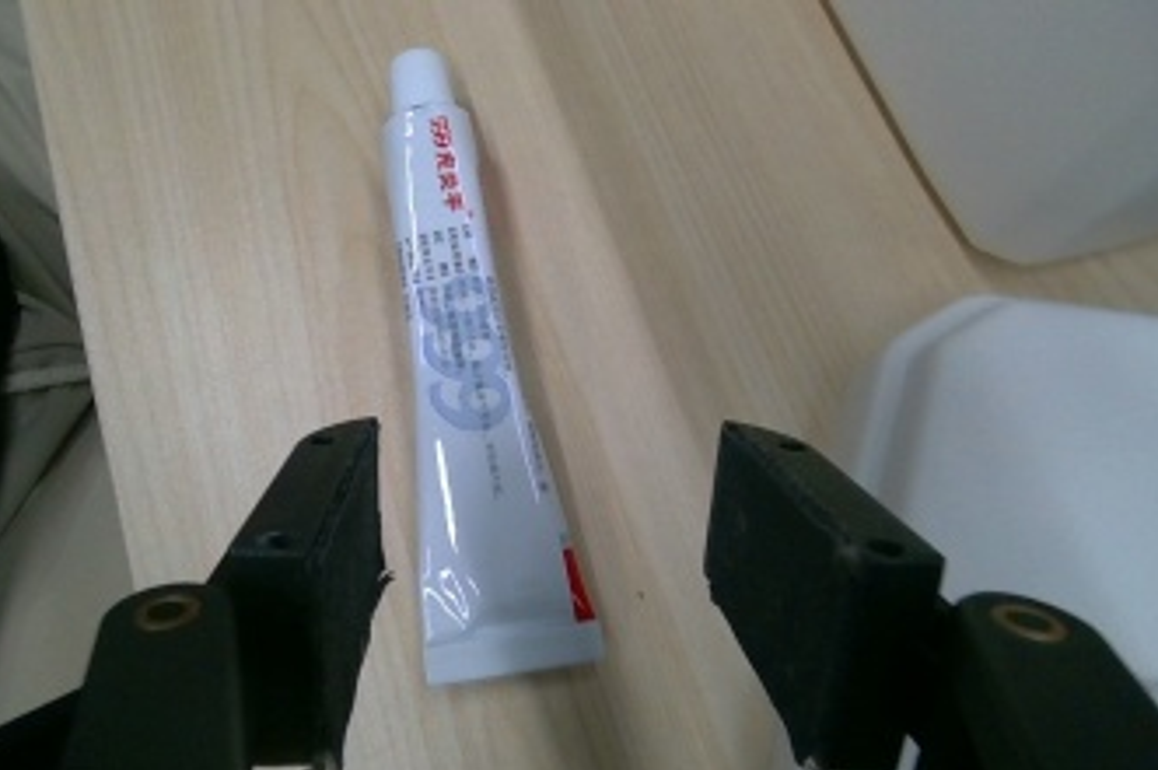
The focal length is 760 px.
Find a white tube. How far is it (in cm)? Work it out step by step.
Location: (505, 603)
Edge pixels: (470, 123), (514, 670)
Size in pixels = sqrt((514 - 470)**2 + (670 - 123)**2) = 549 px
Actual size ~ 11.4 cm
Depth = focal length * actual size / size in pixels = 760 * 11.4 / 549 = 15.8 cm
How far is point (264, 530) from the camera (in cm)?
7.5
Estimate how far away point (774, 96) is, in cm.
17.7
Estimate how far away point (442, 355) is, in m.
0.152
